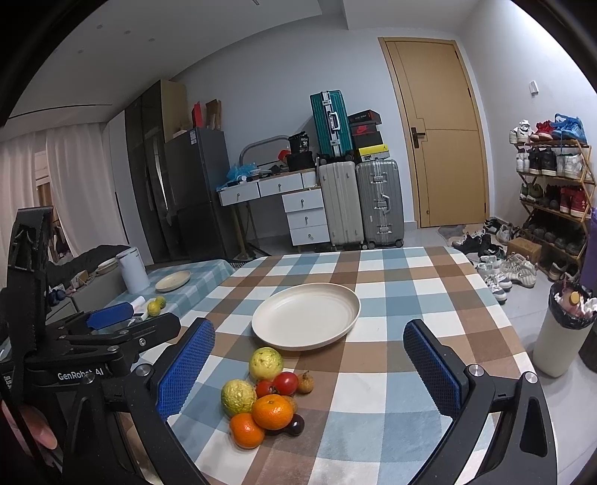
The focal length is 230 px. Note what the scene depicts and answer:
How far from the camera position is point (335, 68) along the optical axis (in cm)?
228.8

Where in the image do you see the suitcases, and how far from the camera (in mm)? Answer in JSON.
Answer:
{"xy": [354, 203], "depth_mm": 2156}

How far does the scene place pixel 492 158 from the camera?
231.4cm

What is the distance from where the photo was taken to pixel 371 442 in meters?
0.200

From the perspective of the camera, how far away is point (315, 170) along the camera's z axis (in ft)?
7.179

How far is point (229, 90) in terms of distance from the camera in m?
2.601

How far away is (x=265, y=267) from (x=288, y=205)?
161.3 cm

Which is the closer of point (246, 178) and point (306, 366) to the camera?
point (306, 366)

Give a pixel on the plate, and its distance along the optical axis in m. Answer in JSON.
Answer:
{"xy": [306, 315], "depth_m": 0.482}

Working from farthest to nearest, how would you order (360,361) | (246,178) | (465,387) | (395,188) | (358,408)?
1. (246,178)
2. (395,188)
3. (360,361)
4. (358,408)
5. (465,387)

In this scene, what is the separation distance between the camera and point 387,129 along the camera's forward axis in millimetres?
2531

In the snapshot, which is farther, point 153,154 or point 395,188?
point 153,154

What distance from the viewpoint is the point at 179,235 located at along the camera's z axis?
2.911 meters

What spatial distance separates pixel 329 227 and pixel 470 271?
1847 millimetres

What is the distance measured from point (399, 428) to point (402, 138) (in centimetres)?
314.6

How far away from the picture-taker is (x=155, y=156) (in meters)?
2.566

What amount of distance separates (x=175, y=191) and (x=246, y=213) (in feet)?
3.490

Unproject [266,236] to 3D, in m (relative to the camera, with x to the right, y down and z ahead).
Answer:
(-0.604, -0.308, 3.188)

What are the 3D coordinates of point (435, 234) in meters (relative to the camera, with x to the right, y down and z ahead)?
(1.601, -0.305, 2.570)
